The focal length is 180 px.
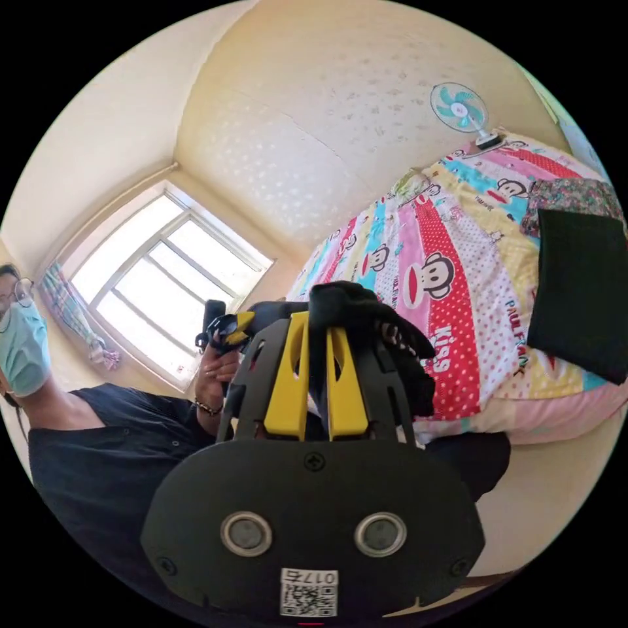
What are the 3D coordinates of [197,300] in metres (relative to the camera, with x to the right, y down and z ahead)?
(-1.272, -0.223, 1.765)

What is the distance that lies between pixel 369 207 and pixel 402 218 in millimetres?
685

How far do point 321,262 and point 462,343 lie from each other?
1297 millimetres

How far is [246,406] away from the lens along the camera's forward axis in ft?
0.209

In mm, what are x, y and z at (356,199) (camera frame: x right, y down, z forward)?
(378, -1081, 1412)

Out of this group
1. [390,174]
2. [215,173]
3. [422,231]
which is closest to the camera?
[422,231]

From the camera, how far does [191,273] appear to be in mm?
1799

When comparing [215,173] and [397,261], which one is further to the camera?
[215,173]

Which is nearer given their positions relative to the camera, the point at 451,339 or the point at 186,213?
the point at 451,339

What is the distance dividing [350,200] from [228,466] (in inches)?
72.28

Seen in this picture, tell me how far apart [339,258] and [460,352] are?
3.343 ft

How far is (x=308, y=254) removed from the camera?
2.142 meters

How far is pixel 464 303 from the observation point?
327mm

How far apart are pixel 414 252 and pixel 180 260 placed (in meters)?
2.314

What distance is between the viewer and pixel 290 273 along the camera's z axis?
216.8 centimetres

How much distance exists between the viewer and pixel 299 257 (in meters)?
2.203

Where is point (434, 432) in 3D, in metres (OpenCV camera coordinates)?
(0.229, 0.213, 0.267)

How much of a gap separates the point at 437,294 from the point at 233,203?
2477mm

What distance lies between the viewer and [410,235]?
2.183ft

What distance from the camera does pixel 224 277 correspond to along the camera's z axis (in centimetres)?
201.1

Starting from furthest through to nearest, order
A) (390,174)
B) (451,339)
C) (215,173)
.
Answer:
(215,173)
(390,174)
(451,339)

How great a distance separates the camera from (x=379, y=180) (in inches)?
46.57

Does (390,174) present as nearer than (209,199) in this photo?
Yes
